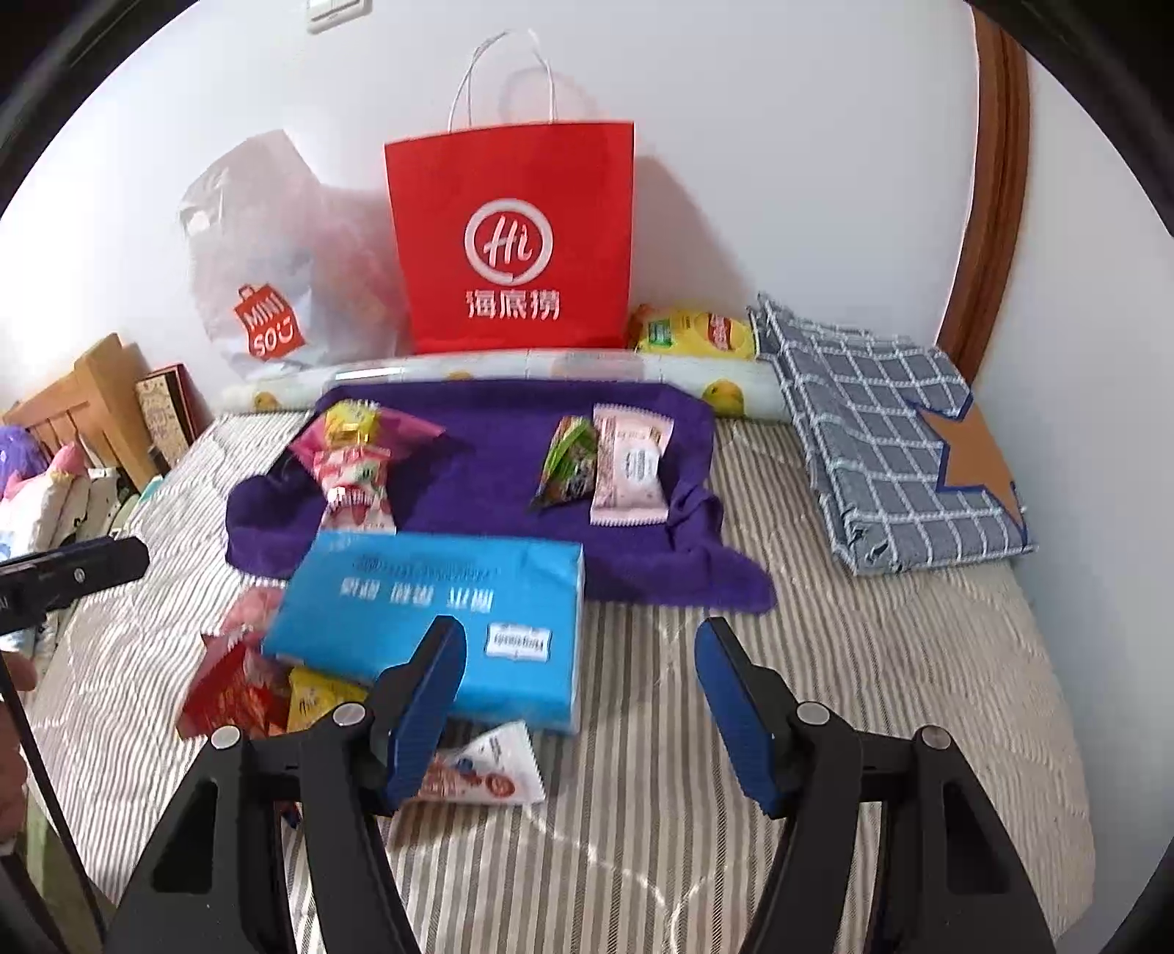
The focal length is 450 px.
Give an estimate of the overall length of the green packet at (569, 468). Report lengths in mm.

about 61 mm

Can you estimate how wide the green packet at (569, 468) actually is? Report lengths in mm.

about 35 mm

Need to know the nearer one: the red paper bag at (511, 220) or the pale pink packet at (633, 439).

the pale pink packet

How far apart are the red paper bag at (511, 220) and the green packet at (569, 468) in real space, point to point? Report lengths in mm.

about 243 mm

How far does the blue pack at (360, 604) lie from the point of view of this shot? Report lengths in mm.

about 193 mm

Checking: how far is the green packet at (569, 468) from my camera right now? Report lengths in mm.

about 303 mm

